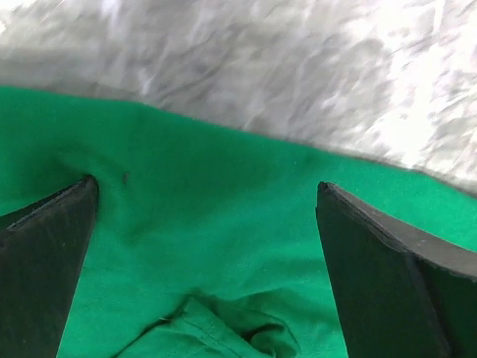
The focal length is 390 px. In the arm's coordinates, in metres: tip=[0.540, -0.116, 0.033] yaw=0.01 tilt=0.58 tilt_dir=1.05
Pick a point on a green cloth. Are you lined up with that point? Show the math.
Green cloth: pixel (205, 280)
Spot straight below the gripper: (196, 174)
Error right in the picture ≈ 0.003 m
Error up in the picture ≈ -0.060 m
Picture right, in the arm's axes = (cos(yaw), sin(yaw)) = (cos(0.01), sin(0.01)) = (1.000, 0.010)
Picture up, in the arm's axes = (-sin(yaw), cos(yaw)) = (-0.010, 1.000)
Move = error right × picture right + error up × picture up = 0.003 × (1.000, 0.010) + (-0.060) × (-0.010, 1.000) = (0.004, -0.060) m
Target = tip + move = (0.540, -0.116) + (0.004, -0.060) = (0.544, -0.176) m
Length of the move = √(0.004² + (-0.060)²) = 0.060 m
Lined up (within 0.02 m)? 0.060 ≥ 0.02, so no
